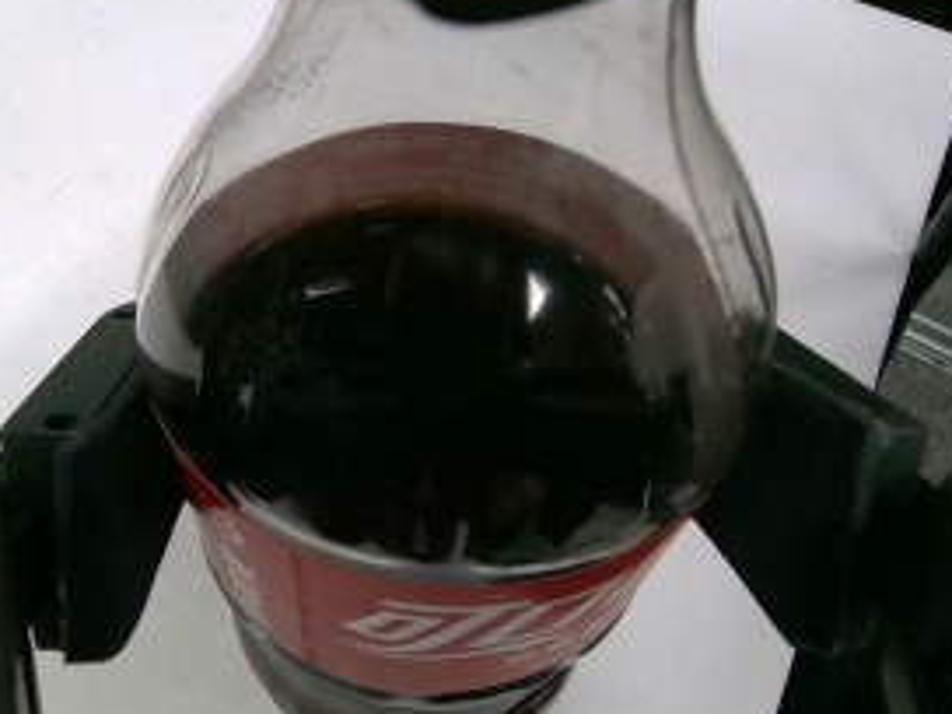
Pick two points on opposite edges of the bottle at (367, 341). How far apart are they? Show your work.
Actual size ≈ 6.5 cm
Opposite edges: (140, 318), (750, 381)
Size in the image = √((750 - 140)² + (381 - 318)²) = 613 px
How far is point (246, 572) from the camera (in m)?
0.083
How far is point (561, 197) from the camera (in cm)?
6.5
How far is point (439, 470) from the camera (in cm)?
6.8
